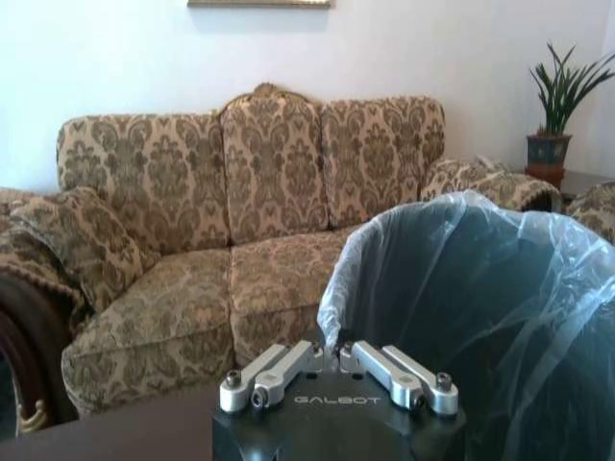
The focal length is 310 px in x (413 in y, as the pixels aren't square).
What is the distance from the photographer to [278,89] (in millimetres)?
1791

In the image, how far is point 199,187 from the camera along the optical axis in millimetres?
1556

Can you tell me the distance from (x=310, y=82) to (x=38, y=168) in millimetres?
1532

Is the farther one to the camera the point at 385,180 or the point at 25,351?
the point at 385,180

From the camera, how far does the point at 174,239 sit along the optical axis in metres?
1.528

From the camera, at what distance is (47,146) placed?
1.653 metres

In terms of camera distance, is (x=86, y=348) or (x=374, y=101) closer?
(x=86, y=348)

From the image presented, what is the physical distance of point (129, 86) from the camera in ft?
5.541

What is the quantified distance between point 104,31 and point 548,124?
2.770m

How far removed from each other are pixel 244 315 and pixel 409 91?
159.9 cm

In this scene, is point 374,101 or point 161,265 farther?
point 374,101

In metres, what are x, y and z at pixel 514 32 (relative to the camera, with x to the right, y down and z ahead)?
(1.420, -1.039, 2.156)

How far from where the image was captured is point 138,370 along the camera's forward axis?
102.6 cm

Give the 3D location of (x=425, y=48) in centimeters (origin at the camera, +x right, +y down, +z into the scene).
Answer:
(74.8, -89.5, 202.7)

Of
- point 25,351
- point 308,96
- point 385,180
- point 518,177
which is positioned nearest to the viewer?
point 25,351

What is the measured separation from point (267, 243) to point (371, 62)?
110.9 centimetres

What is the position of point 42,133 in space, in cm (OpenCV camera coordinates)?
(-140.2, -38.8, 163.7)

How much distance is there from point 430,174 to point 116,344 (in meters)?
1.620

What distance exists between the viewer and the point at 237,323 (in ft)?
3.559

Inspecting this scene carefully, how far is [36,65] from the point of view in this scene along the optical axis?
5.172 feet

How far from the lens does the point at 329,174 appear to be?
1711 millimetres

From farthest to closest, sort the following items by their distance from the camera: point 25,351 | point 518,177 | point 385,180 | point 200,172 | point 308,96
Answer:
point 308,96 → point 385,180 → point 200,172 → point 518,177 → point 25,351

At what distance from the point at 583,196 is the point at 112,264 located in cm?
185.3
